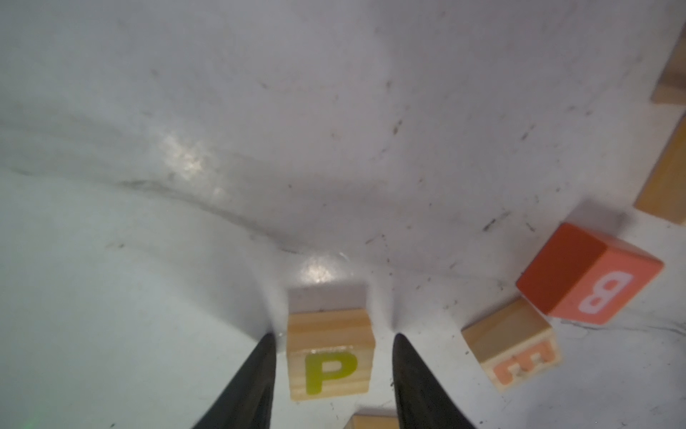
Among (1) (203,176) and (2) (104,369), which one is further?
(2) (104,369)

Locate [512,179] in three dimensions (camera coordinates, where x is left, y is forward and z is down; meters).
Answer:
(-0.055, 0.075, -0.009)

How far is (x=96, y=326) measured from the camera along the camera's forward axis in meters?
0.081

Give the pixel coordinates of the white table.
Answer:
(149, 259)

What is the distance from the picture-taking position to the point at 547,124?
69 millimetres

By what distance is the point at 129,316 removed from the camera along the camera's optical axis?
0.267ft

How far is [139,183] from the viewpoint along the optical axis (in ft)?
0.205

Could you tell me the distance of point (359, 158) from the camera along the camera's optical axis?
0.218 feet

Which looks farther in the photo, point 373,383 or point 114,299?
point 373,383

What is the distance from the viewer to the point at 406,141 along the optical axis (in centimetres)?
6.6

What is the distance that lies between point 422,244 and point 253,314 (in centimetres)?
6.5

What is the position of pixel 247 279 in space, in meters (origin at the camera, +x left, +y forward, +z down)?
(0.030, 0.080, 0.021)

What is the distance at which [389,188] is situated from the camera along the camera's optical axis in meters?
0.072

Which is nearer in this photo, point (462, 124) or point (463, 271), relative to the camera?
point (462, 124)

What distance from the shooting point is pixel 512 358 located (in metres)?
0.096

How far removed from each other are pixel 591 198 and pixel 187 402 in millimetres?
176

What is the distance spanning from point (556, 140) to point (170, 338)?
0.142m

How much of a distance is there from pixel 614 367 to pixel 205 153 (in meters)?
0.235
